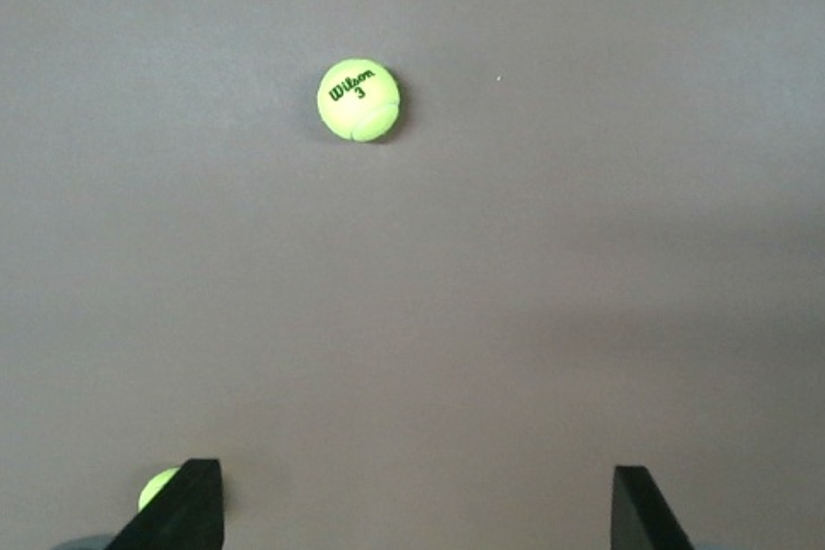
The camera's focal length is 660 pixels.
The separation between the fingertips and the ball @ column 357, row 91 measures 16.7 inches.
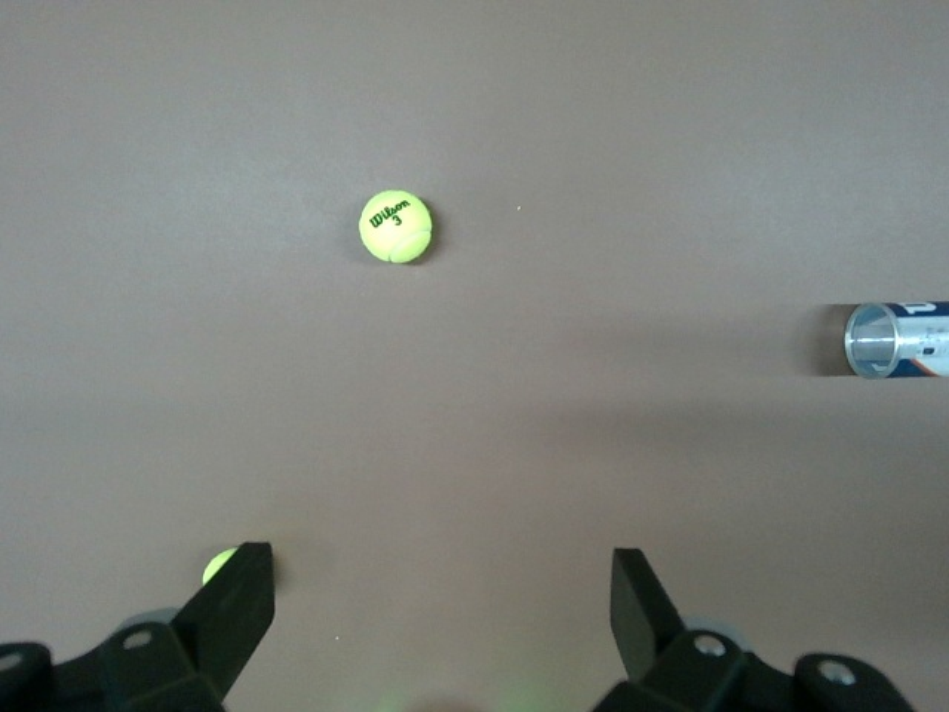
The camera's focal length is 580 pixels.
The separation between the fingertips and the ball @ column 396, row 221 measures 16.3 inches.
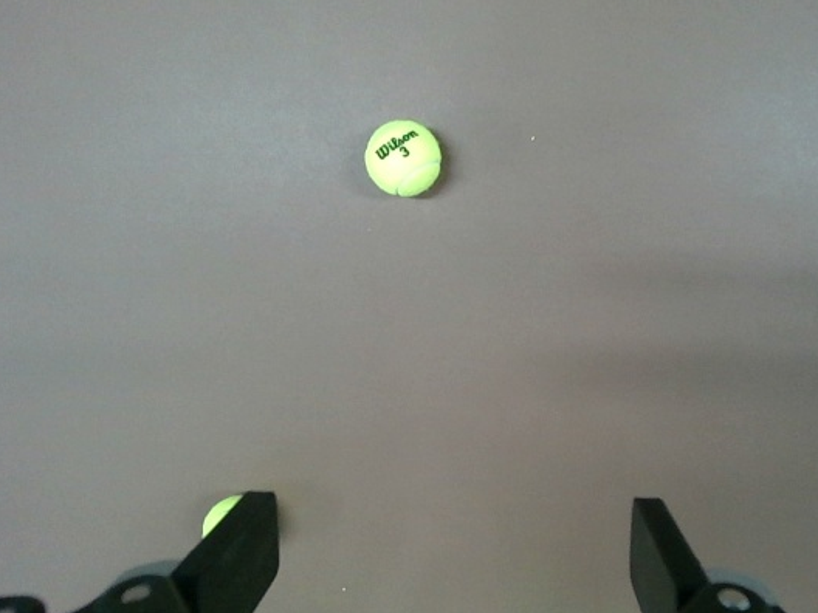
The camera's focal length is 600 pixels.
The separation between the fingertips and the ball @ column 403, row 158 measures 16.2 inches.
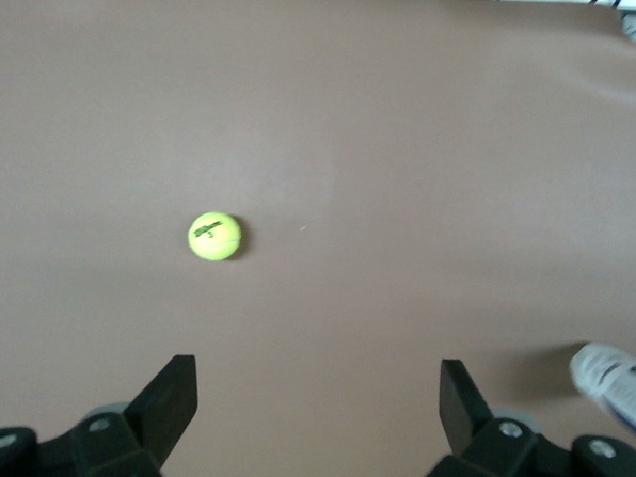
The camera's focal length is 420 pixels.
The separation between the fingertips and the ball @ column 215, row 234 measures 17.0 inches.
